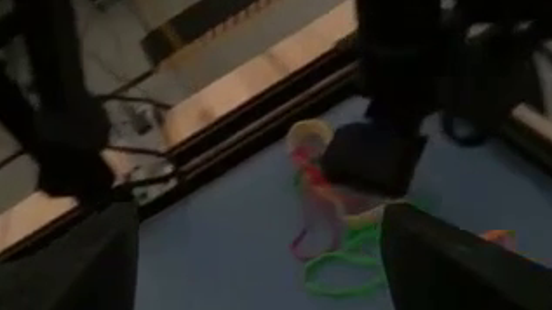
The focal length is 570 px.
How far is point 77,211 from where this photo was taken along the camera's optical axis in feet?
2.185

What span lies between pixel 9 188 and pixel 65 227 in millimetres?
2177

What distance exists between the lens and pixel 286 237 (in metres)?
0.533

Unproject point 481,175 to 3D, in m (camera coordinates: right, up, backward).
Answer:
(0.172, -0.016, -0.500)

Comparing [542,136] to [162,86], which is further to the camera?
[162,86]

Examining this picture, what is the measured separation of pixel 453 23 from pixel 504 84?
0.053 metres

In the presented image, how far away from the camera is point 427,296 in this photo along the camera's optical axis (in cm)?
9.3

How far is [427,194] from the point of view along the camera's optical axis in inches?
19.97

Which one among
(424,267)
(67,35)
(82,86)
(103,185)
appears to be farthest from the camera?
(103,185)

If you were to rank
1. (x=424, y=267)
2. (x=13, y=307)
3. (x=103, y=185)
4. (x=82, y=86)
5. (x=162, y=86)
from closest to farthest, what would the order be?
(x=13, y=307) < (x=424, y=267) < (x=82, y=86) < (x=103, y=185) < (x=162, y=86)

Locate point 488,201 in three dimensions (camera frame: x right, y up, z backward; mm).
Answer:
(170, -37, -480)

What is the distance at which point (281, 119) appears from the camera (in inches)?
25.24

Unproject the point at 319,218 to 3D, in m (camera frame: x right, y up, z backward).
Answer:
(0.038, -0.058, -0.533)

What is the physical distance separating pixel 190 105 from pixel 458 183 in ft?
1.240

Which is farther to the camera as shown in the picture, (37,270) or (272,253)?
(272,253)

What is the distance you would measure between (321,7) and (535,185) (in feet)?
7.040

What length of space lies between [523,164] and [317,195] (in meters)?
0.179

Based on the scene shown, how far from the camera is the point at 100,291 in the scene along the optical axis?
0.078m

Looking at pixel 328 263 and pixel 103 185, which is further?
pixel 103 185

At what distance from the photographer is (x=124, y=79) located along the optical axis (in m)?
2.808

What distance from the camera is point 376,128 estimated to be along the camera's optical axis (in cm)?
41.8

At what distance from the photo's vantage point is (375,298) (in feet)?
1.502

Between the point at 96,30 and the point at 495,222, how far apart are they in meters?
3.379
